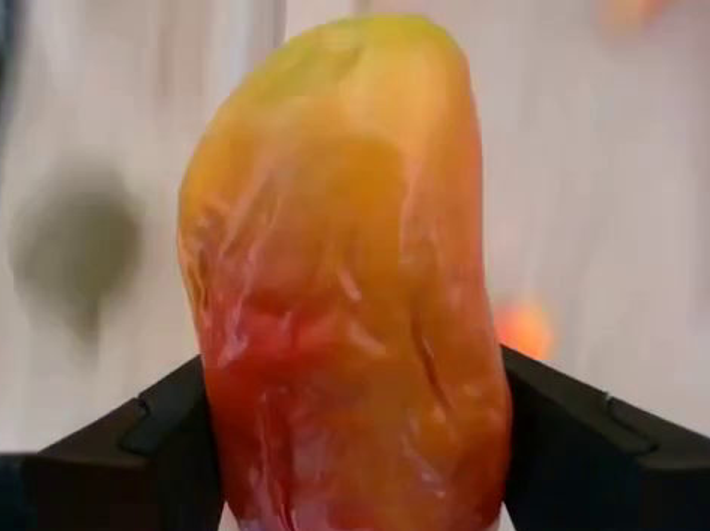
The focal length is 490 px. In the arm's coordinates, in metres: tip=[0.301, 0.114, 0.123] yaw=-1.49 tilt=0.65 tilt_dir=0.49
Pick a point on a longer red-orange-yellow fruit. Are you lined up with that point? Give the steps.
Longer red-orange-yellow fruit: at (339, 285)
Where the gripper would land if lowered straight down: (349, 355)
Offset right in the picture ≈ 0.008 m (measured in the arm's xy plane; from this camera angle, the point appears left of the landing spot)
Offset up in the picture ≈ 0.006 m
Picture right, in the arm's axes = (cos(yaw), sin(yaw)) = (cos(-1.49), sin(-1.49)) = (0.081, -0.997)
Picture up, in the arm's axes = (-sin(yaw), cos(yaw)) = (0.997, 0.081)
Move = offset right × picture right + offset up × picture up = 0.008 × (0.081, -0.997) + 0.006 × (0.997, 0.081) = (0.007, -0.007) m
New position = tip + move = (0.301, 0.114) + (0.007, -0.007) = (0.308, 0.107) m
Length of the move = √(0.007² + (-0.007)²) = 0.010 m
Lined up (within 0.02 m)? 0.010 < 0.02, so yes
